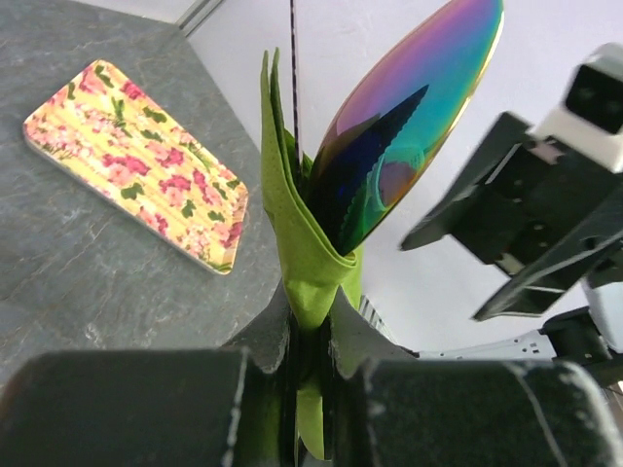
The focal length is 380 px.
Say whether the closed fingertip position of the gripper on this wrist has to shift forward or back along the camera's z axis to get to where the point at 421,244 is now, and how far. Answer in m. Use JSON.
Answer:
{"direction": "forward", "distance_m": 0.114}

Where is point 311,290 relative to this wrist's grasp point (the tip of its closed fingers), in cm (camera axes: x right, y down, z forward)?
(0.0, -0.4, -4.9)

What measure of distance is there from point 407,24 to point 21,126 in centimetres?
63.2

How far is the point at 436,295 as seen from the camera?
0.872 metres

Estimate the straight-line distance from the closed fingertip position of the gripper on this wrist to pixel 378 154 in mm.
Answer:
70

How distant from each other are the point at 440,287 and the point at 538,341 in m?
0.328

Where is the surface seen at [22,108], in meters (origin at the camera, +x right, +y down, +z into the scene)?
(-0.322, -0.138, 0.413)

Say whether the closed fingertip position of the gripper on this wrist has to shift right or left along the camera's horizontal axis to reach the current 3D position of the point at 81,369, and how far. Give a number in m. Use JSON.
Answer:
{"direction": "left", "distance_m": 0.020}

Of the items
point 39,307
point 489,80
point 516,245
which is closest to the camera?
point 516,245

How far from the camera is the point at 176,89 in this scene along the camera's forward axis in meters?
0.673

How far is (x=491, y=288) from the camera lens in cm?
82.8

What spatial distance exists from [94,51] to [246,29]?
337 millimetres

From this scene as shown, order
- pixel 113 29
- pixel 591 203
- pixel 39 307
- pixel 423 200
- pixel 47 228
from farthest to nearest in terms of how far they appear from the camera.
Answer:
pixel 423 200, pixel 113 29, pixel 47 228, pixel 39 307, pixel 591 203

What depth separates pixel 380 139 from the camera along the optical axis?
0.093 m

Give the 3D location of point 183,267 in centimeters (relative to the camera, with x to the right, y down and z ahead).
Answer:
(-17.6, 4.2, 50.1)

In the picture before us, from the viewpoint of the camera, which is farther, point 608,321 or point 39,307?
point 608,321

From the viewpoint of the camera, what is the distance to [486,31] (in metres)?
0.089

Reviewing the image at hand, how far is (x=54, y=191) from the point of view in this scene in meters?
0.401

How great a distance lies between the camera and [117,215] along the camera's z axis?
45.3 centimetres

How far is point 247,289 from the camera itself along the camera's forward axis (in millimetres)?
590

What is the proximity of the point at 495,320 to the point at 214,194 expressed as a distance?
65.8 centimetres

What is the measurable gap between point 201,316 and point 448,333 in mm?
629

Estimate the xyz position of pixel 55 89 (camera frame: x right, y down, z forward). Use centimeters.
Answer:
(-31.8, -17.6, 45.9)

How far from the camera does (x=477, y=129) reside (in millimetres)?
707

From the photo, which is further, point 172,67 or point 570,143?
point 172,67

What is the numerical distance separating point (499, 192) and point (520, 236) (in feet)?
0.117

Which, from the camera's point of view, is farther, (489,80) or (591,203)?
(489,80)
